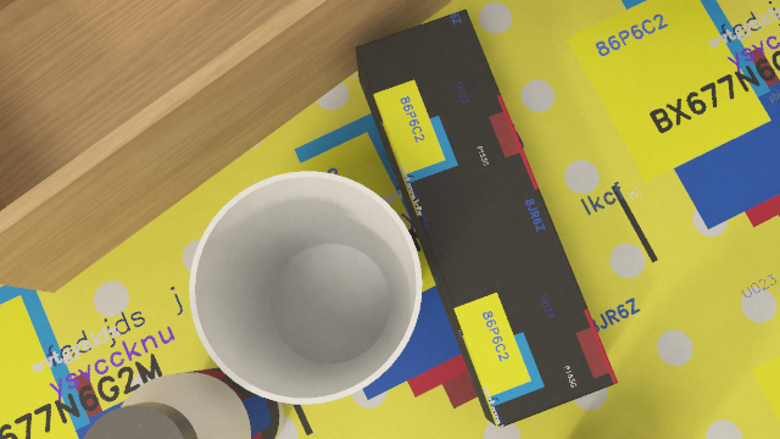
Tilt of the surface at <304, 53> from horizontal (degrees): 90 degrees
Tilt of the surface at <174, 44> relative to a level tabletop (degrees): 0 degrees
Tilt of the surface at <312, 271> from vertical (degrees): 90 degrees
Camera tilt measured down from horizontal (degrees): 80 degrees
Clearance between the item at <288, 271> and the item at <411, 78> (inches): 0.6 inches
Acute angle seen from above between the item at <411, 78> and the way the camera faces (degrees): 21 degrees
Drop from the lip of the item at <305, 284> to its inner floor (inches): 4.1 inches
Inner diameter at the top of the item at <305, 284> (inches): 2.8 inches
